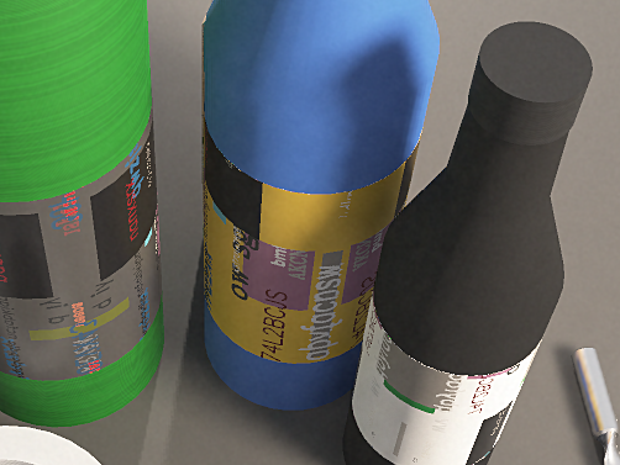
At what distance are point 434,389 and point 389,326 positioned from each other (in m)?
0.028

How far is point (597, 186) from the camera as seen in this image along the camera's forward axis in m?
0.600

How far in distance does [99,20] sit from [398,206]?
13.9 centimetres

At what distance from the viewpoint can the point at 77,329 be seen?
0.444 metres

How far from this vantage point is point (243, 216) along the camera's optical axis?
0.415m

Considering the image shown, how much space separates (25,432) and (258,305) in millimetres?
109

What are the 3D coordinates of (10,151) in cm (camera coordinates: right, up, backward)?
(-9.0, 2.5, -35.7)

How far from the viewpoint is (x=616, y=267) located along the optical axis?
571 mm

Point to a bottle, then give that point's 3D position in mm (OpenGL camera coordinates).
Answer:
[467, 281], at (48, -15, -367)

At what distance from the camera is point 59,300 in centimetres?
42.5

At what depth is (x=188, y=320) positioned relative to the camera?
537mm

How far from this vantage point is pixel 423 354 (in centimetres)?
39.4

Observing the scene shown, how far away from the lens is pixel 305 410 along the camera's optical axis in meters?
0.514

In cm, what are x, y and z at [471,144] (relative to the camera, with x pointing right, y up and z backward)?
(4.5, 2.5, -33.8)
